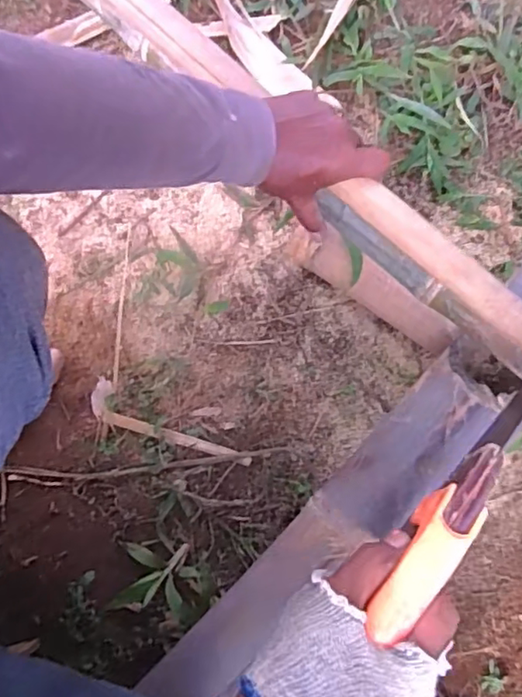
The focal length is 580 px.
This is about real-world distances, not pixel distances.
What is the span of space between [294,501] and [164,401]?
0.576 feet

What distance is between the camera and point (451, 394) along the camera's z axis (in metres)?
0.496

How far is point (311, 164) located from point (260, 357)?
0.813ft

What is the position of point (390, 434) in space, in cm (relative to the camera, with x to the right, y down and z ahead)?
(11.5, 7.4, 51.0)

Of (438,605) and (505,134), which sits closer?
(438,605)

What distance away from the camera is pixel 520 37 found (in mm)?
706

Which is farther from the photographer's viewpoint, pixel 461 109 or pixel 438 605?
pixel 461 109

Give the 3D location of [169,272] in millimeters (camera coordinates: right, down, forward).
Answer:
(-103, -90, 674)

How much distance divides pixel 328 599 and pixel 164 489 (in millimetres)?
314

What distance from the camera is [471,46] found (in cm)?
69.0

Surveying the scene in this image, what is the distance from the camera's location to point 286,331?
0.664 meters

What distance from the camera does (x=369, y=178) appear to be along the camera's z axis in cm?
49.4

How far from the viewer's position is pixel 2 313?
30.3 cm

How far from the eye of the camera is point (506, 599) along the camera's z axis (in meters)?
0.598

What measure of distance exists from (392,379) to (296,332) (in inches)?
4.74

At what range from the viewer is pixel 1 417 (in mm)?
347

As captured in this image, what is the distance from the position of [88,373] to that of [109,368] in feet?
0.081

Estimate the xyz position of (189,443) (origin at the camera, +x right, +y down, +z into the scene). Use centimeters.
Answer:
(-7.4, 9.9, 63.3)

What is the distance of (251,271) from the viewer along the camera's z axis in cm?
67.6

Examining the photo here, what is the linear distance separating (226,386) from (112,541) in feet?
0.646

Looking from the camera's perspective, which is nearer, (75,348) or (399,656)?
(399,656)
